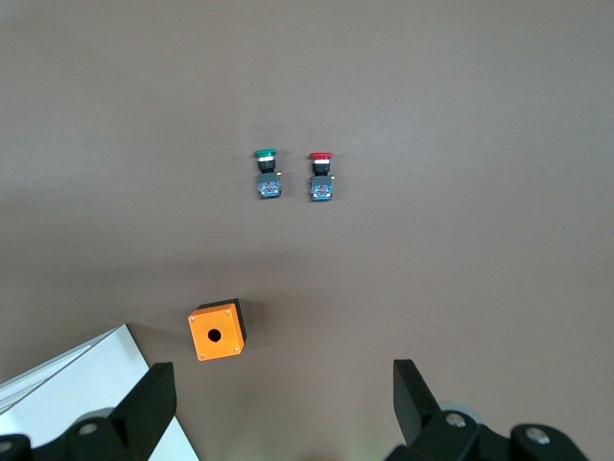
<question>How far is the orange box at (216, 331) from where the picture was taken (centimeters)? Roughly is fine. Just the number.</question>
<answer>62</answer>
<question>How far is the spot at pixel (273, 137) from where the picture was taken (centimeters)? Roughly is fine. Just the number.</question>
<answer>63</answer>
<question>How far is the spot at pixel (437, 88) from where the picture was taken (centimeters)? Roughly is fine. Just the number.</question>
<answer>61</answer>
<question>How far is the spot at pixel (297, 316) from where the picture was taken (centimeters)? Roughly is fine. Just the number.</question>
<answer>66</answer>
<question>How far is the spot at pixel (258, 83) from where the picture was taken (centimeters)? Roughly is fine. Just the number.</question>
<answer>62</answer>
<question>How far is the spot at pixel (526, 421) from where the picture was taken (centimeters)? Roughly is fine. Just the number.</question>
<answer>68</answer>
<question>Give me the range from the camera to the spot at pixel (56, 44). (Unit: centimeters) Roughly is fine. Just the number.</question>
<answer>62</answer>
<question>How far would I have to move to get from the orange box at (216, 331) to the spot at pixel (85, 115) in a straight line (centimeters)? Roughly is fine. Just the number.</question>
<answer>43</answer>
